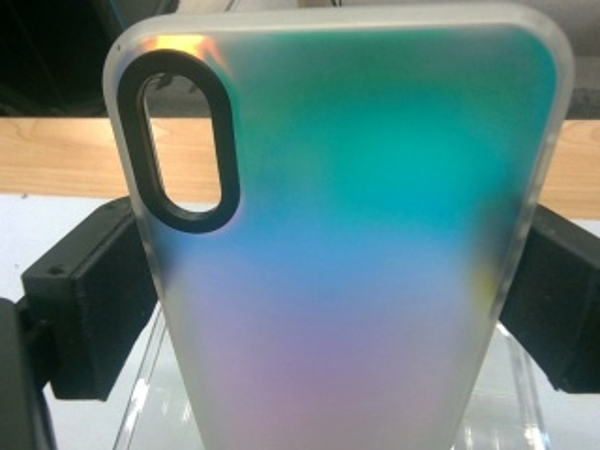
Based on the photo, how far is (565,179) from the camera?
256 millimetres

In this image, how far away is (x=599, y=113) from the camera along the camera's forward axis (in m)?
1.226

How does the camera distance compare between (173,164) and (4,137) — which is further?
(4,137)

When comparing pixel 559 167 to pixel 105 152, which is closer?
pixel 559 167

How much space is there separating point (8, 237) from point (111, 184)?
0.242 ft

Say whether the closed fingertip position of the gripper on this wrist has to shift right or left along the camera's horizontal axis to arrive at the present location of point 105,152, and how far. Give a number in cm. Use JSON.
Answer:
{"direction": "left", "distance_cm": 15.6}

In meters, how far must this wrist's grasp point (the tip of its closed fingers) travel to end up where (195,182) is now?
0.190

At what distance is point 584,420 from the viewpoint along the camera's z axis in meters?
0.156

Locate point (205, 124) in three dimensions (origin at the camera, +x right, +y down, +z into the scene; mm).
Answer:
(-75, -79, 320)

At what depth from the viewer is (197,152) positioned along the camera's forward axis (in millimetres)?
301

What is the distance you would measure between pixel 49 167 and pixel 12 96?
4.106 ft

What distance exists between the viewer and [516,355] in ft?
0.568

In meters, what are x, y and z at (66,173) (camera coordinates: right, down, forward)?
(-0.177, -0.039, 0.301)

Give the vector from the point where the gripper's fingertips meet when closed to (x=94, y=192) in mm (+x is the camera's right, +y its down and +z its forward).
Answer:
(-152, -30, 173)

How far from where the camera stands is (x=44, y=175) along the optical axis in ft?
0.990

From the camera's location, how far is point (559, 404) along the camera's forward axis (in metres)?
0.161

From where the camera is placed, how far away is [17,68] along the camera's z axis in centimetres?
120.8

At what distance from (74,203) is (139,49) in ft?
0.735

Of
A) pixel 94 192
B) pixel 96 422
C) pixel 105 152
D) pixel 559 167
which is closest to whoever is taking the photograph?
pixel 96 422

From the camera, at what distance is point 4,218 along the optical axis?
0.819 ft

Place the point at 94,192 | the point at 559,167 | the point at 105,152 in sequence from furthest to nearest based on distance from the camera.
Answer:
the point at 105,152 → the point at 94,192 → the point at 559,167

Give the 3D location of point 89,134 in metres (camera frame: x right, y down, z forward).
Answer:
(-0.173, -0.075, 0.327)

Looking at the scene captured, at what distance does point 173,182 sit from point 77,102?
1335mm

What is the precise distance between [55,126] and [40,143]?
2.1 centimetres

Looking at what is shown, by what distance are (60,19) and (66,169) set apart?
3.793 feet

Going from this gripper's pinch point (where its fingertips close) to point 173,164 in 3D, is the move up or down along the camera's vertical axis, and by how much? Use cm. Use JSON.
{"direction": "up", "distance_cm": 5.1}
